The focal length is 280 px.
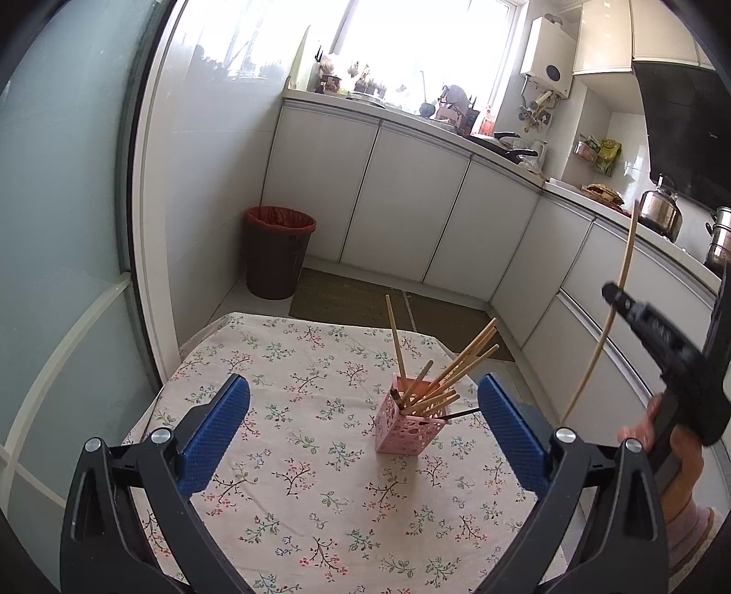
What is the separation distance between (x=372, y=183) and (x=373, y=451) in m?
0.994

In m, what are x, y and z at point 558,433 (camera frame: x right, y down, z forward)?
(0.058, 0.041, 0.064)

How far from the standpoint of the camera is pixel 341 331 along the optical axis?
22.17 inches

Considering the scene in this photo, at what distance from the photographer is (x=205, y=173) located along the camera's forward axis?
0.555 m

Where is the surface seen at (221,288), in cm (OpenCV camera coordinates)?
(-50.9, -3.8, 89.8)

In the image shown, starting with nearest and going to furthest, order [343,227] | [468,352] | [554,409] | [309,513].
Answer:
[309,513] < [468,352] < [554,409] < [343,227]

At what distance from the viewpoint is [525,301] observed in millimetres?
1121

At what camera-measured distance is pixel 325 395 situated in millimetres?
433

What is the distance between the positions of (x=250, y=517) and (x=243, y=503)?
2.0 cm

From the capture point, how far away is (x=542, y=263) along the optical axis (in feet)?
3.431

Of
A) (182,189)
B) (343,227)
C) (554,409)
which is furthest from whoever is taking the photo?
(343,227)

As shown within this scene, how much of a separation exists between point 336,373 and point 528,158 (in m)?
1.613

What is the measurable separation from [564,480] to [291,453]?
0.360 metres

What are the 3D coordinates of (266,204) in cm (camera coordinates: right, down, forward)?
(-42.8, -41.0, 111.1)

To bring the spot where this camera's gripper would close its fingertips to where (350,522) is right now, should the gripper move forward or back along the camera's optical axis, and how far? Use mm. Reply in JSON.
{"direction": "forward", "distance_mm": 136}

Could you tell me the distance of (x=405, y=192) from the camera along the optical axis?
3.624ft

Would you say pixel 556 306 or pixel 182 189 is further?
pixel 556 306

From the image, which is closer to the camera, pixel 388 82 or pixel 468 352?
pixel 468 352

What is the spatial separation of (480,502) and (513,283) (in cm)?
112.9

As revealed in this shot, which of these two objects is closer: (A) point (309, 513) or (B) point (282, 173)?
(A) point (309, 513)

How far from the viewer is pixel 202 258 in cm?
68.8

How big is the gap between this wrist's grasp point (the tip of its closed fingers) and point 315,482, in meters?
0.274

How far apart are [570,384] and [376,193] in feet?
3.464

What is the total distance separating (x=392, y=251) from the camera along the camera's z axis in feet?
4.114

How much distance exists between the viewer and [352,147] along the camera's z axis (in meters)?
1.001

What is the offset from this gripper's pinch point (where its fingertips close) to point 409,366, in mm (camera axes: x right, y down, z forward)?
(86, 97, 412)

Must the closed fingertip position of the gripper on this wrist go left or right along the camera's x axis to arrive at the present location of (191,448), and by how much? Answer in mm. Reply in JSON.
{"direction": "left", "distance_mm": 51}
